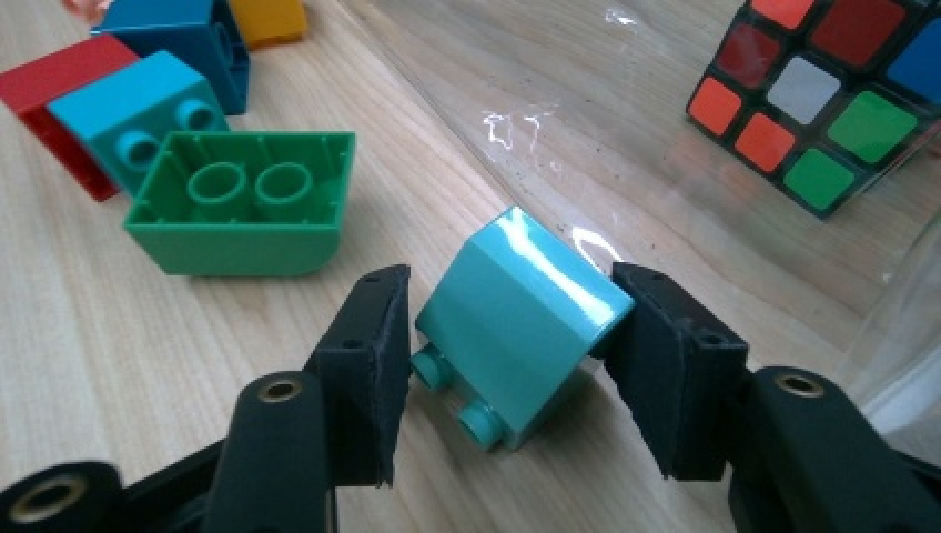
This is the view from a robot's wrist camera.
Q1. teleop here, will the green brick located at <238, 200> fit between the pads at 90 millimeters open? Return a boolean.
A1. true

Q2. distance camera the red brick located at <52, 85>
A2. 120 millimeters

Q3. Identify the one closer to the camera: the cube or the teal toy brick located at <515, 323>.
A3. the teal toy brick

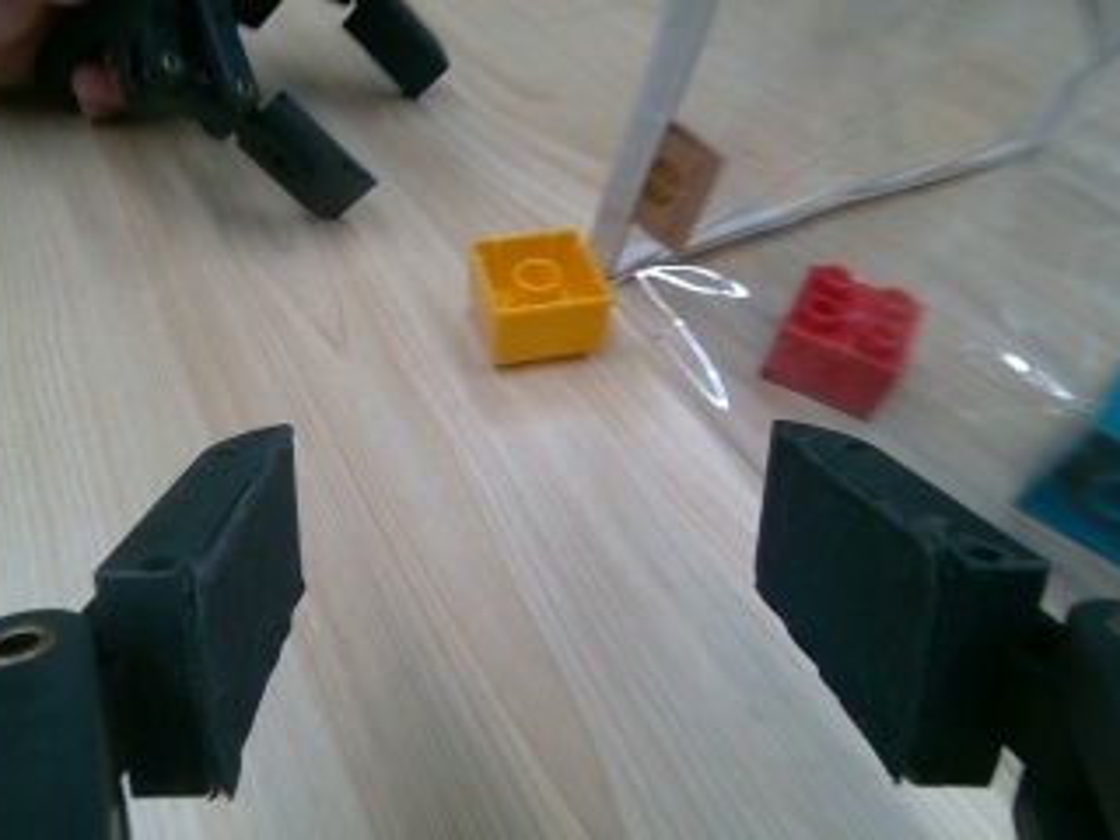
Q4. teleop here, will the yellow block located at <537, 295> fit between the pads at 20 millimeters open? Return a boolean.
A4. false

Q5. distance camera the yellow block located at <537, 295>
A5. 205 millimeters

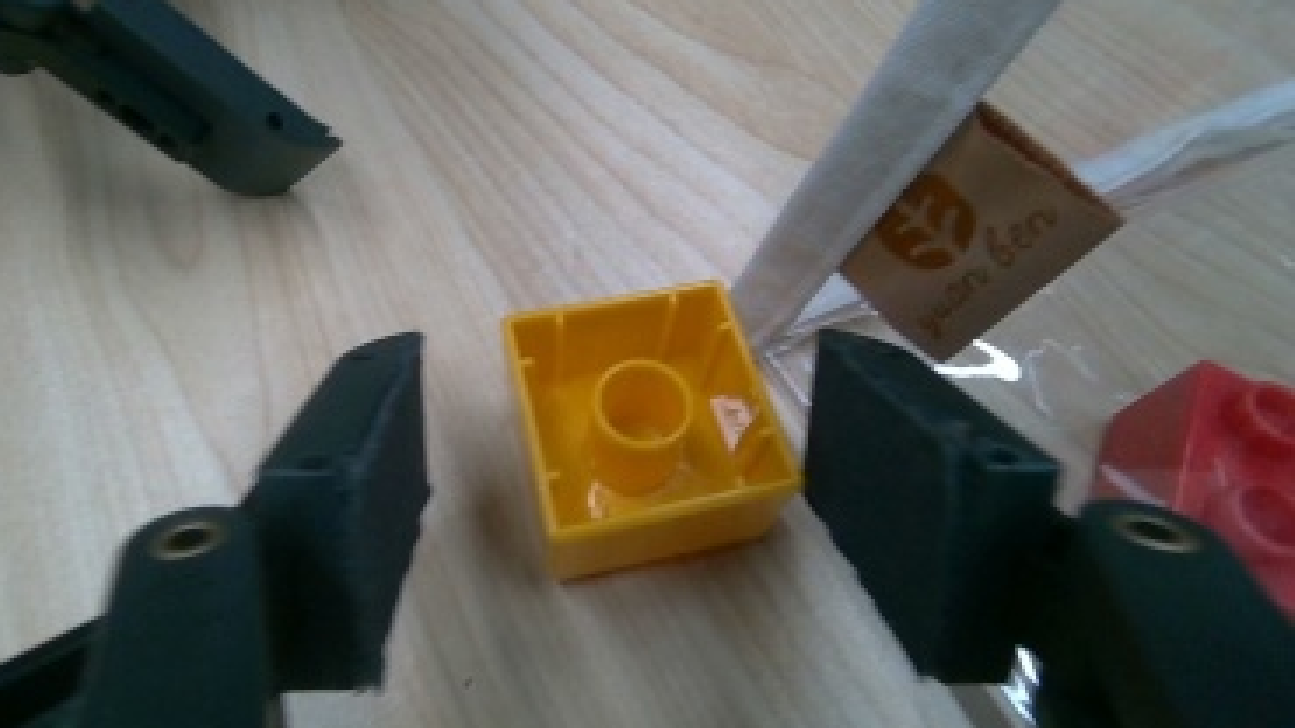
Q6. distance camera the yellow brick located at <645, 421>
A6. 99 millimeters

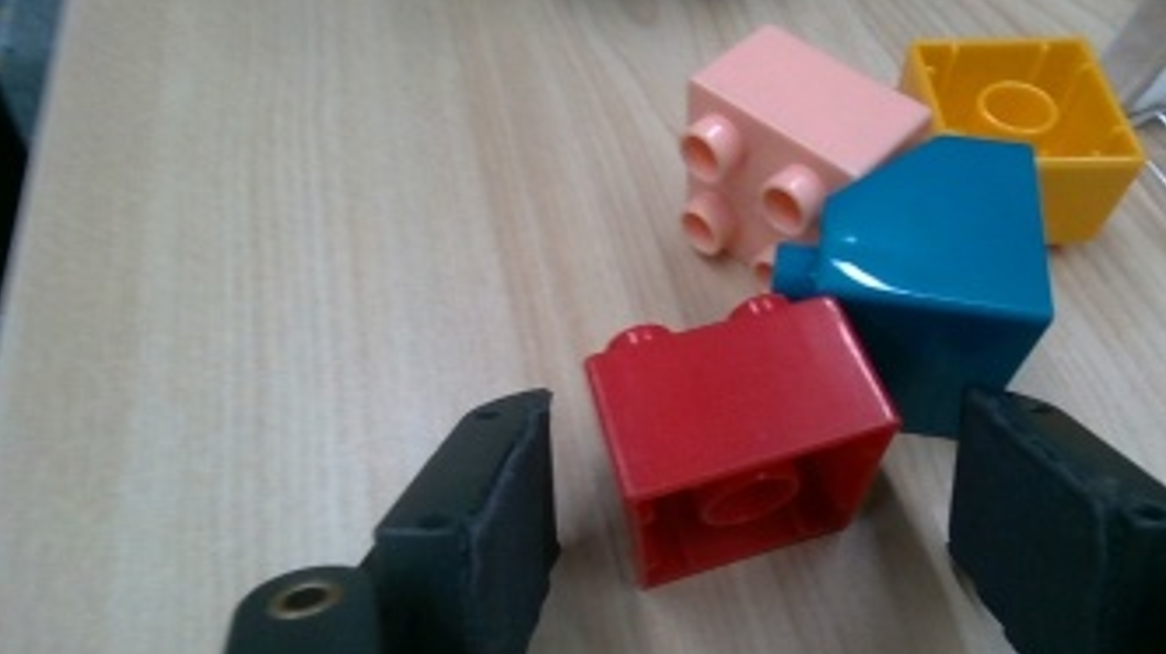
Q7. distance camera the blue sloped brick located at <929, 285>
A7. 94 millimeters

